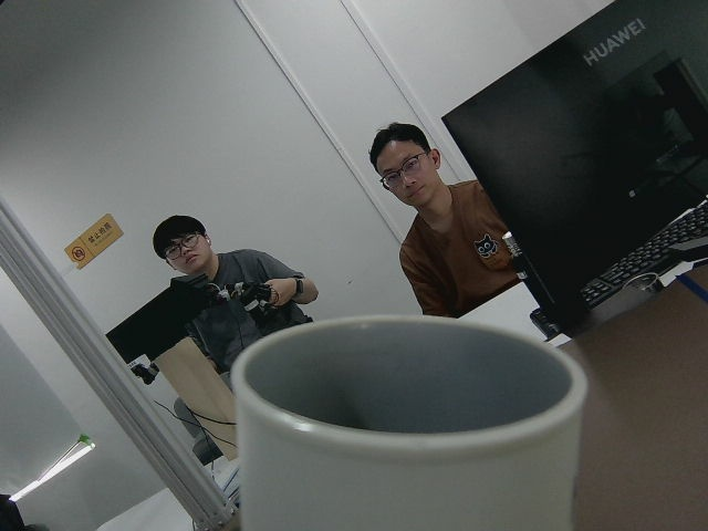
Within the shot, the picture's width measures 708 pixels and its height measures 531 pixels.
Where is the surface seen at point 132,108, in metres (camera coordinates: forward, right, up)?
(2.759, -1.204, 0.836)

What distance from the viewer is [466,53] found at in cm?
241.6

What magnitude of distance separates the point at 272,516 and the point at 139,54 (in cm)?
304.0

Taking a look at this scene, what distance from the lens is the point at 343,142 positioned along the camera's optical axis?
260.5 cm

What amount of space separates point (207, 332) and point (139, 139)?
1363mm

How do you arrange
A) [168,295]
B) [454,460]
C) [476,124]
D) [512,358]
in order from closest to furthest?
[454,460] < [512,358] < [476,124] < [168,295]

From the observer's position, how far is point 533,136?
2.341 ft

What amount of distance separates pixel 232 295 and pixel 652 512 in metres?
1.321

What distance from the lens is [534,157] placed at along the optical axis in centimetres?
71.6

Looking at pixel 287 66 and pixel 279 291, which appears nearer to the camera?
pixel 279 291

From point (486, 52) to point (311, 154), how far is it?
974mm

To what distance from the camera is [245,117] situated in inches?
104.90

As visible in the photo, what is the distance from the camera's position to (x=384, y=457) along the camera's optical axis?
0.294 feet

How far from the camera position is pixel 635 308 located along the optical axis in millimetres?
653

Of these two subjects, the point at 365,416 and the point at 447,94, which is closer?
the point at 365,416

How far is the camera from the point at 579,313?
852 millimetres

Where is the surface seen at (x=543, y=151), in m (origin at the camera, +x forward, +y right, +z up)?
(0.716, 0.264, 0.158)

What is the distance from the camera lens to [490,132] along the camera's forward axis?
70.7 centimetres

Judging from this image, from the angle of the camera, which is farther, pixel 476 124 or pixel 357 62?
pixel 357 62

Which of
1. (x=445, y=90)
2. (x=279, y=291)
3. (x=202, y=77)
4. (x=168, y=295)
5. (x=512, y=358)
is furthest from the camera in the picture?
(x=202, y=77)

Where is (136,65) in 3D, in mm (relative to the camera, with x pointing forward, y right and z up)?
(2701, -1156, 1047)

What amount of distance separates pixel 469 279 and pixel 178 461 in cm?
102.6
